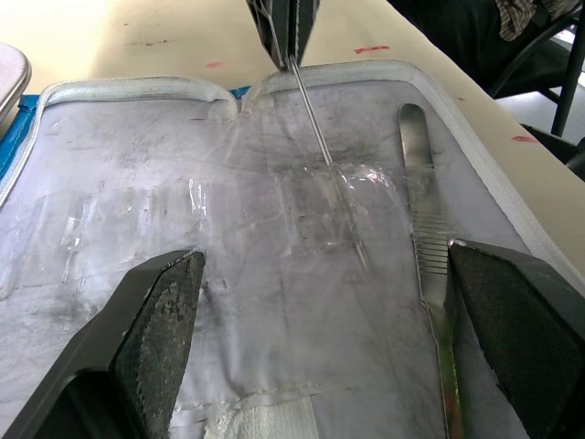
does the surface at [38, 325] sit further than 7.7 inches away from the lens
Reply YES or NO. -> NO
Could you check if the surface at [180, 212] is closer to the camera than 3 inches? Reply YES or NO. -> NO
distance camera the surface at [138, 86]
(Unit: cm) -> 15.4 centimetres
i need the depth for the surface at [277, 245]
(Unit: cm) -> 11.1 centimetres
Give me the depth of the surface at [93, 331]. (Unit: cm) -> 6.1 centimetres
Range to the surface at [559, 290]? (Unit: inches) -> 2.6 inches
